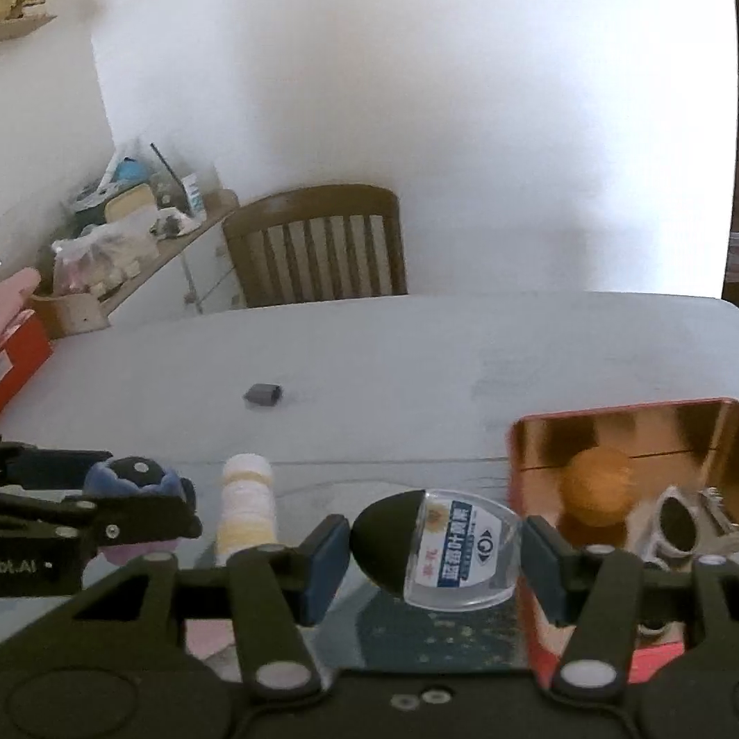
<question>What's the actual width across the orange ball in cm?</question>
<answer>4.8 cm</answer>
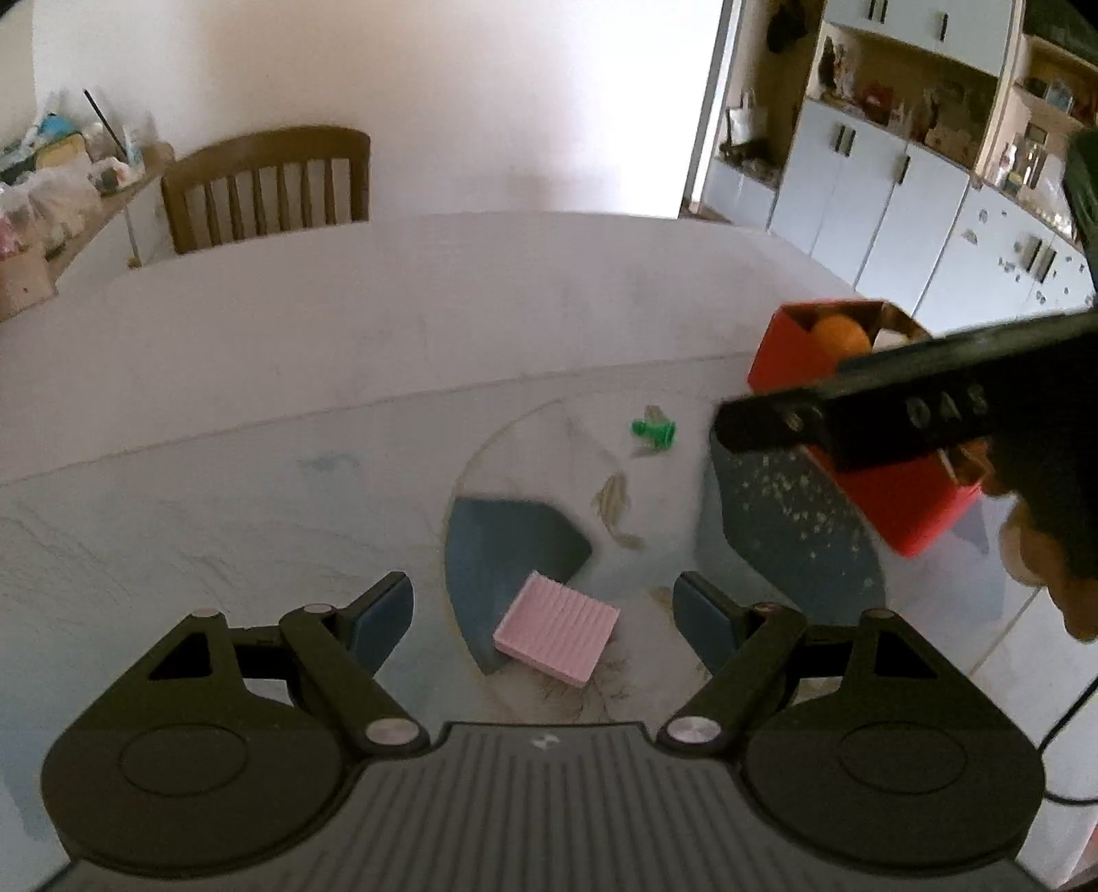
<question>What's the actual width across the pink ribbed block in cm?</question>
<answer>4.3 cm</answer>
